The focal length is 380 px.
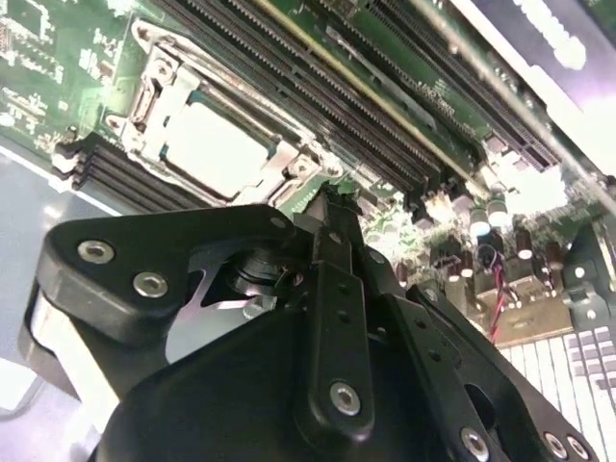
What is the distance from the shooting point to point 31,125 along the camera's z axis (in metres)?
0.202

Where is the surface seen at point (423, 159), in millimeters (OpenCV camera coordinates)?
(49, -29, 158)

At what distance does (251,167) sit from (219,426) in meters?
0.135

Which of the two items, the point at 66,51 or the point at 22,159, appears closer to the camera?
the point at 66,51

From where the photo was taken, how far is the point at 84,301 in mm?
67

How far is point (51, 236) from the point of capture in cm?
6.9

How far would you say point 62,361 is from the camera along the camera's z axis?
0.072 m

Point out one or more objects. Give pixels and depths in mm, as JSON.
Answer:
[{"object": "cpu cover", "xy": [277, 157], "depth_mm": 169}]

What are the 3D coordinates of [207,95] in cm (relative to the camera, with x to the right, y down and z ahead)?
(-4.1, -5.5, 15.7)

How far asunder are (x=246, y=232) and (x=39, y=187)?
0.179m

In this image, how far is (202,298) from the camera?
101 millimetres

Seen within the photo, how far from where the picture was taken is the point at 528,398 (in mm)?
84

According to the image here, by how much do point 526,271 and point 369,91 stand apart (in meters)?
0.126

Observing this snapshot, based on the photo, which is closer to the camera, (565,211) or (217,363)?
(217,363)

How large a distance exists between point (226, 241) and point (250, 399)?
4.2 cm

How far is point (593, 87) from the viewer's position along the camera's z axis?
60mm

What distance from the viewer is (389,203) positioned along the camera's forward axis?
18.4 cm

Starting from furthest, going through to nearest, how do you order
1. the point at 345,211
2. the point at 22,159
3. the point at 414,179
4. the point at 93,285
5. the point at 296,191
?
the point at 22,159
the point at 296,191
the point at 414,179
the point at 345,211
the point at 93,285
